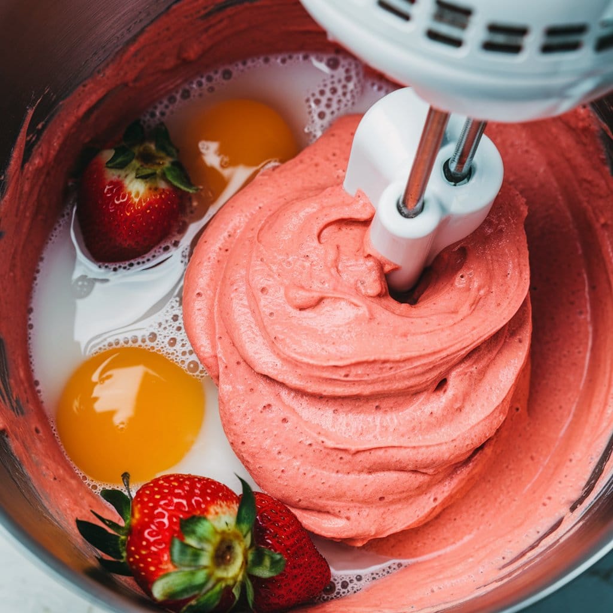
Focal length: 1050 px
Query: Give me the range from the camera to the surface at (579, 184).
Result: Approximately 0.310 m.
Query: What distance separates the white plastic beater housing @ (389, 181) from the egg yolk @ (129, 414)?
Result: Approximately 0.097 m.
Query: At what distance from the camera does the egg yolk @ (129, 414) appear?
Result: Approximately 0.290 m.
